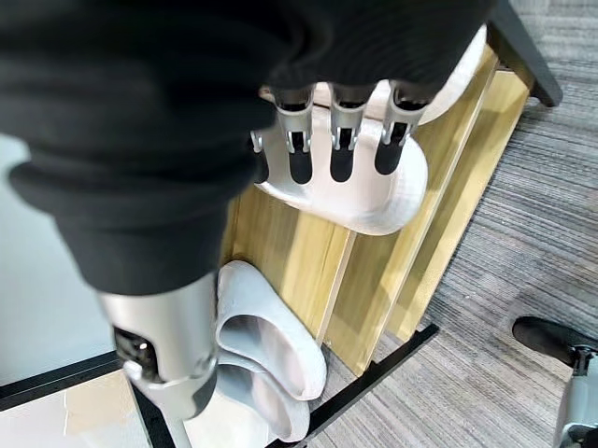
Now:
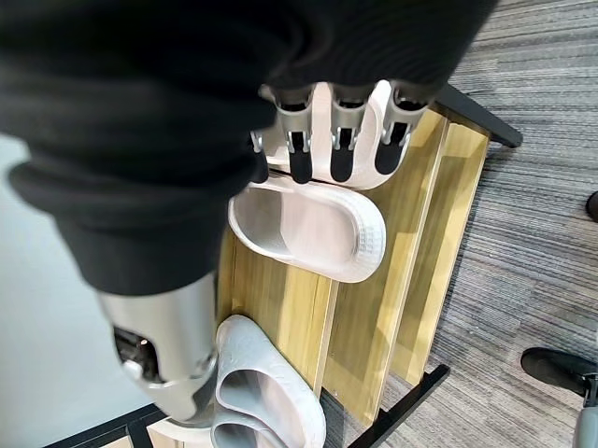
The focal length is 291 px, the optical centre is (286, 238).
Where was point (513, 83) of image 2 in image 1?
[563, 31]
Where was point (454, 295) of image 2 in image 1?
[456, 260]
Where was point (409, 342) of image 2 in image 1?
[406, 301]
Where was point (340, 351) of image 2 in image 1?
[339, 304]
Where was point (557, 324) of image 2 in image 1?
[556, 296]
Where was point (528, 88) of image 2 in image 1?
[579, 39]
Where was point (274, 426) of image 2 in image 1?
[272, 369]
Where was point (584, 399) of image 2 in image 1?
[572, 368]
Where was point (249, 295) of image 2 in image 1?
[253, 241]
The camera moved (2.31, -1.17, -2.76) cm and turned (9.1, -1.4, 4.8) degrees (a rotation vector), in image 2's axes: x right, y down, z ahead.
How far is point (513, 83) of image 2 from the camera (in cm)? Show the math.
In image 1: (563, 31)
Lens distortion: too large to triangulate
Depth ~ 50.2 cm
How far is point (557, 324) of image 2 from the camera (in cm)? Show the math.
In image 1: (556, 296)
Lens distortion: small
Without the rotation = (556, 296) rotated by (-9.1, 1.4, -4.8) degrees = (587, 323)
Shift in x = 587 - 557 = 30 px
Pixels from centre = 587 - 286 = 301 px
Depth = (focal length * move right - pixels from centre * move ahead) / shift = (291 * 2.31 - 301 * (-2.76)) / 30 = (672.21 - (-830.76)) / 30 = 1502.97 / 30 = 50.1 cm
